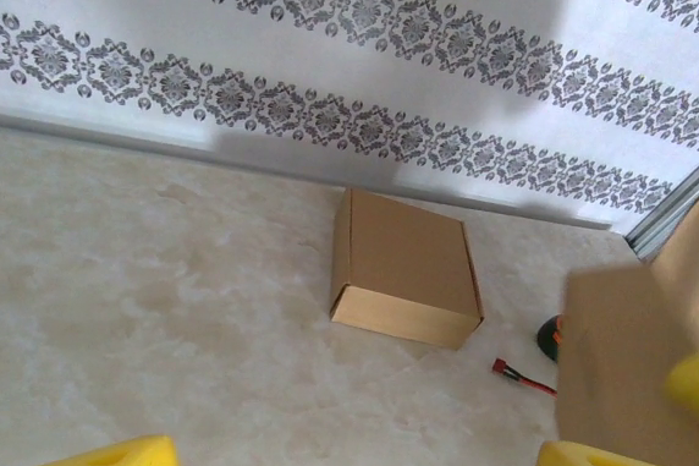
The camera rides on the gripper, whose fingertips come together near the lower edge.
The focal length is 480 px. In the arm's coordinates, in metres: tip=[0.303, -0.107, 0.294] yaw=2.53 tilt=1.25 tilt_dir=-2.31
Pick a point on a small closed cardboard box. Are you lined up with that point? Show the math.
Small closed cardboard box: pixel (405, 267)
Spot straight below the gripper: below the picture
Error right in the picture ≈ 0.138 m
Error up in the picture ≈ 0.325 m
Picture right, in the arm's axes = (cos(yaw), sin(yaw)) = (cos(2.53), sin(2.53)) = (-0.819, 0.574)
Picture up, in the arm's axes = (-sin(yaw), cos(yaw)) = (-0.574, -0.819)
Move = error right · picture right + error up · picture up = 0.138 · (-0.819, 0.574) + 0.325 · (-0.574, -0.819) = (-0.300, -0.187) m
Goal = tip + move = (0.303, -0.107) + (-0.300, -0.187) = (0.003, -0.294) m
Distance to move = √((-0.300)² + (-0.187)²) = 0.354 m
Lined up (within 0.02 m)? 0.354 ≥ 0.02, so no
